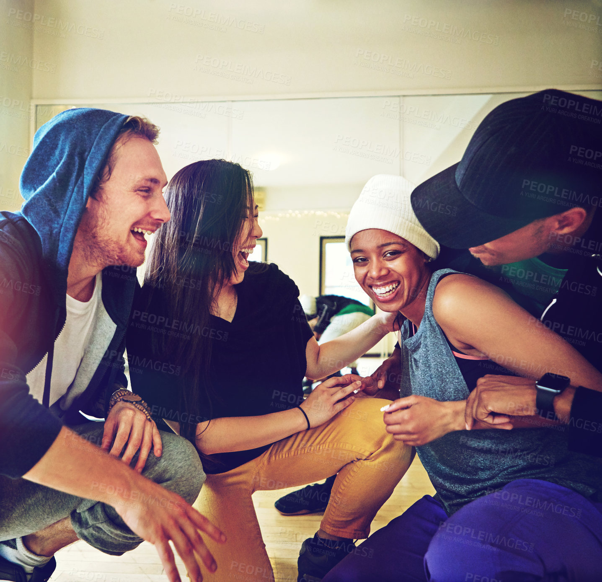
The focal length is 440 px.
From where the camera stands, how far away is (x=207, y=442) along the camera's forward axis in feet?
3.93

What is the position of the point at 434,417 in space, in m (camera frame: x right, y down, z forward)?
(0.33, 0.32, 1.09)

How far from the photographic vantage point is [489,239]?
3.60 ft

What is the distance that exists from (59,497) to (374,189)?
111 centimetres

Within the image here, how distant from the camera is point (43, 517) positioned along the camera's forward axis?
1.03m

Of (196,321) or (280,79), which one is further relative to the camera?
(280,79)

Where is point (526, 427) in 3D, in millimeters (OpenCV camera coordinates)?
(528, 319, 1028)

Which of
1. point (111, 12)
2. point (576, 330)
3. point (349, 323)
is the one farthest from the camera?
point (111, 12)

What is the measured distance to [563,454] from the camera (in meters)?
1.03

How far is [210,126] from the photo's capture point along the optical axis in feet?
5.77

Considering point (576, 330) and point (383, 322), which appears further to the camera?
point (383, 322)

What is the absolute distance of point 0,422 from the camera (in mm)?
782

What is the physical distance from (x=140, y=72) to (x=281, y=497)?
71.6 inches

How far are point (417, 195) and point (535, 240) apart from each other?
1.04 ft

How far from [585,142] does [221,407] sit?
1.09 m

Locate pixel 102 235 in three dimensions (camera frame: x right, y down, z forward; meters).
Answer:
(-0.49, -0.14, 1.09)

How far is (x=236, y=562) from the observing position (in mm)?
1189

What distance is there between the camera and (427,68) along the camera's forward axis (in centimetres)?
182

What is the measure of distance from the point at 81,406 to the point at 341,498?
2.50 ft

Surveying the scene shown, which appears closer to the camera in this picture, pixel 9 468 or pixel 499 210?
pixel 9 468

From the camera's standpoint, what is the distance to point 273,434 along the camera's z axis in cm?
124

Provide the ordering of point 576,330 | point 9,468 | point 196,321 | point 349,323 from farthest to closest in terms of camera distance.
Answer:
point 349,323 → point 196,321 → point 576,330 → point 9,468

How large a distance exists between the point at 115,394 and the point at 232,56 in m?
1.49
